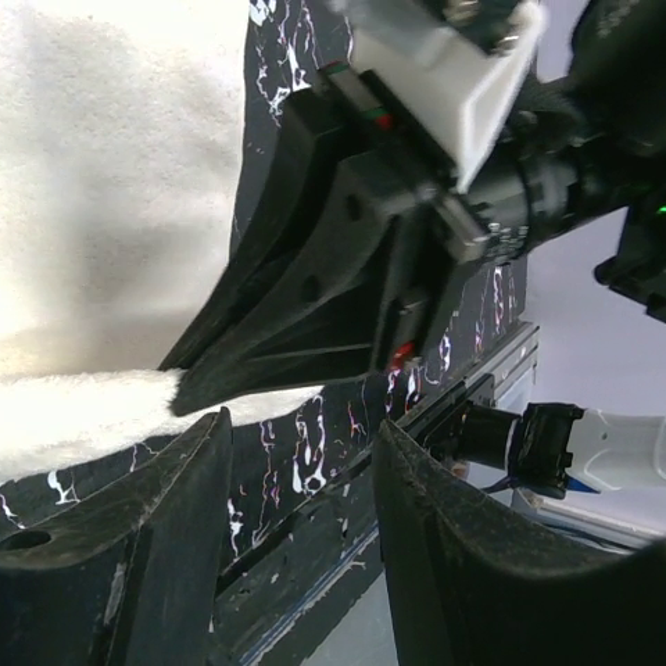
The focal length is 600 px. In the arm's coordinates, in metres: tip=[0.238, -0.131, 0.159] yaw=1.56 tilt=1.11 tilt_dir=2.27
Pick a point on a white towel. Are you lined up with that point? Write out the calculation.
White towel: pixel (63, 103)
Spot straight below the gripper: (1, 339)
Offset right in the picture: about 0.033 m
Offset up in the picture: about 0.085 m
Picture right, in the arm's axes = (cos(yaw), sin(yaw)) = (cos(1.56), sin(1.56)) = (0.011, 1.000)
Picture up, in the arm's axes = (-sin(yaw), cos(yaw)) = (-1.000, 0.011)
Move = offset right * picture right + offset up * picture up = 0.033 * (0.011, 1.000) + 0.085 * (-1.000, 0.011) = (-0.085, 0.034) m
Goal = tip + move = (0.238, -0.131) + (-0.085, 0.034) = (0.153, -0.097) m
Distance to move = sqrt((-0.085)^2 + 0.034^2) = 0.092 m
Lined up (within 0.02 m)? 0.092 >= 0.02, so no
